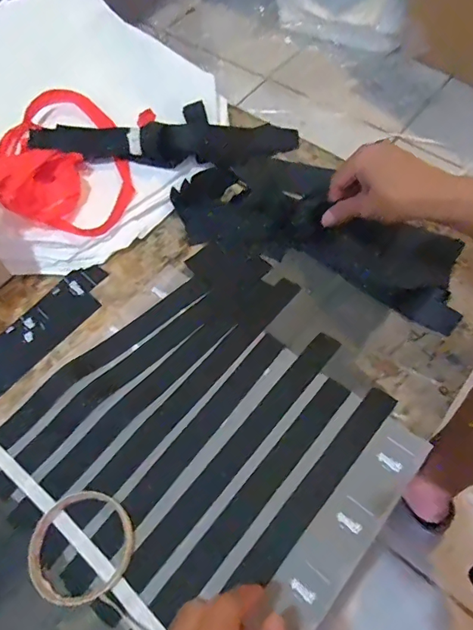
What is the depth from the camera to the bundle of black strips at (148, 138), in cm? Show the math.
Opposite edges: (28, 134), (298, 134)
Actual size across the view ≈ 33.9 cm
Size in the image = 298 - 28 = 270 px
Focal length ≈ 450 px
Depth = focal length · actual size / size in the image = 450 · 33.9 / 270 = 56.5 cm
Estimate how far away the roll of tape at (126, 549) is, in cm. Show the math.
Opposite edges: (80, 491), (80, 606)
Actual size across the view ≈ 9.5 cm
Size in the image = 606 - 491 = 115 px
Depth = focal length · actual size / size in the image = 450 · 9.5 / 115 = 37.2 cm
